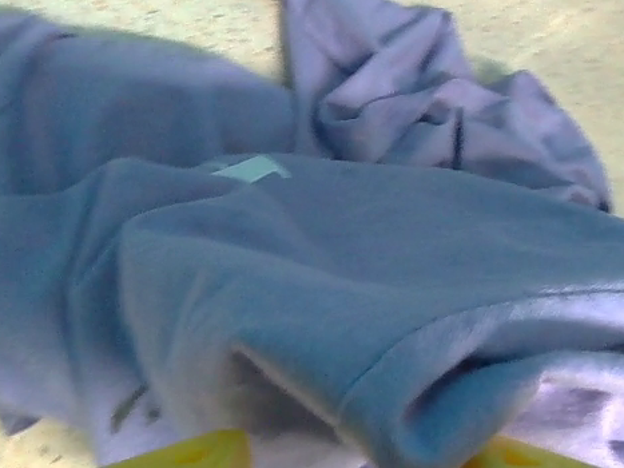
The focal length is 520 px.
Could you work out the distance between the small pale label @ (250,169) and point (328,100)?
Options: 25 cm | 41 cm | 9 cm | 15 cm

9 cm

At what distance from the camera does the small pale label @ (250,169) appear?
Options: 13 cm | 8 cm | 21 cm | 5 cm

21 cm

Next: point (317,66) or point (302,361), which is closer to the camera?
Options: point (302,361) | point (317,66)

point (302,361)

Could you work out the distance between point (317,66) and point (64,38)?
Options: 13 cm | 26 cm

13 cm

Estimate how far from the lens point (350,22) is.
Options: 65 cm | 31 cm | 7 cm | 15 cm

31 cm

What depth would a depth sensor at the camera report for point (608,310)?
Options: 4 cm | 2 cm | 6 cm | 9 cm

9 cm

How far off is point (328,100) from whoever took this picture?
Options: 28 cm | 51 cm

28 cm

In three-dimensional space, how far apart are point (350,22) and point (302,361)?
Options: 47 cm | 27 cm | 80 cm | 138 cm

27 cm

